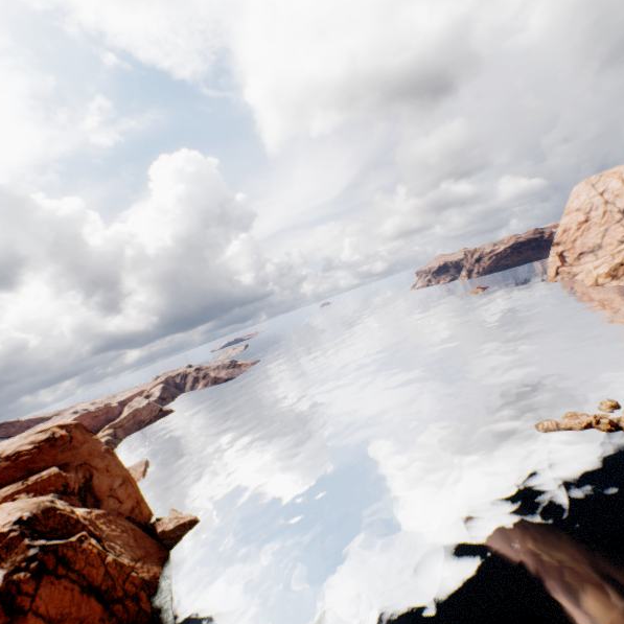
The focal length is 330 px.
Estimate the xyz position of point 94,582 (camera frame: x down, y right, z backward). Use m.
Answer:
(23.68, -18.93, -28.60)

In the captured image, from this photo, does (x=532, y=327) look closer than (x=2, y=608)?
No

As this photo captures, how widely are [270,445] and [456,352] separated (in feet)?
151

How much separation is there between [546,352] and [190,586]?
210 feet

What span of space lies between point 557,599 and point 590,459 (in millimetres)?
15951

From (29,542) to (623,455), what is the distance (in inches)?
2098

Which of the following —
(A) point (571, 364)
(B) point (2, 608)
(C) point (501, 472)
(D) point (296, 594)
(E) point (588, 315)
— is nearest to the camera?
(B) point (2, 608)

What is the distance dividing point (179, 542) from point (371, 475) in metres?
26.8

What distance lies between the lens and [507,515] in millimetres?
30085

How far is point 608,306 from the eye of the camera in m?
70.8

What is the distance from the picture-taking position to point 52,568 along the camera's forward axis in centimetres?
2634

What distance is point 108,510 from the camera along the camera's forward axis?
136 ft

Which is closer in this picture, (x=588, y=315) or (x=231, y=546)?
(x=231, y=546)

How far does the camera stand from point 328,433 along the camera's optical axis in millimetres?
59390

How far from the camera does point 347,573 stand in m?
30.0

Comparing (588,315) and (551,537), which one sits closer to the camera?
(551,537)

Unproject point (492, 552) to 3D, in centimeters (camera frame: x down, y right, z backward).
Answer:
(1979, 1479, -2720)

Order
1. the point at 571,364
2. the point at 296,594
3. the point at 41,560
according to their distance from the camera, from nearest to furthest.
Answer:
the point at 41,560 < the point at 296,594 < the point at 571,364

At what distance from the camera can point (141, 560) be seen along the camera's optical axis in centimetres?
3850

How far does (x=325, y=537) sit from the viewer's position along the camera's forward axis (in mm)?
35215

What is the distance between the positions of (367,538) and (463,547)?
9106 mm

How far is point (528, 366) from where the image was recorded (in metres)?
57.3

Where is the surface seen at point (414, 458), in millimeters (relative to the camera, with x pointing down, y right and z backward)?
(19197, 13303, -43292)
